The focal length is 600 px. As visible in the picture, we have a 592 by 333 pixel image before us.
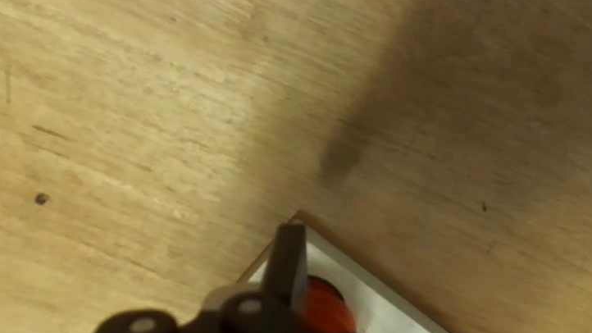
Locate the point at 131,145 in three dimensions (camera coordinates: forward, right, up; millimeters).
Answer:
(202, -53, 7)

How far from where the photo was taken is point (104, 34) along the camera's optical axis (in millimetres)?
191

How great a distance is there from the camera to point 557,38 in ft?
0.588

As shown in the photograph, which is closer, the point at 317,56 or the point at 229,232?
the point at 317,56

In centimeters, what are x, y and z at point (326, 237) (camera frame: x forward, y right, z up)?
(20.8, 1.1, -2.5)

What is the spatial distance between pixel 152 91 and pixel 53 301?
0.286ft

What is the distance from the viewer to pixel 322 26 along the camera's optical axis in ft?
0.606

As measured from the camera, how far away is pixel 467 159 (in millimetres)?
194

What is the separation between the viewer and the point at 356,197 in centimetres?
20.2

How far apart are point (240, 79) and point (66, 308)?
107 mm

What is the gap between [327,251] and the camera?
0.208 m

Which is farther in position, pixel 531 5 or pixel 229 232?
pixel 229 232

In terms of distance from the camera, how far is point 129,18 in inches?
7.43

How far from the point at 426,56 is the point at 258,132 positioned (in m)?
0.059

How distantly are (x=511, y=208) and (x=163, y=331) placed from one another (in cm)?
13.3

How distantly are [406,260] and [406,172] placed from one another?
0.107ft

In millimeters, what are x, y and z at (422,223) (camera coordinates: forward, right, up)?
(203, 43, -20)

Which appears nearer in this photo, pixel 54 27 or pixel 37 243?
pixel 54 27

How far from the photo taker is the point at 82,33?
192 mm

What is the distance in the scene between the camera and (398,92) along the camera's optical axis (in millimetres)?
189

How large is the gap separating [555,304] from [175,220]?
138mm
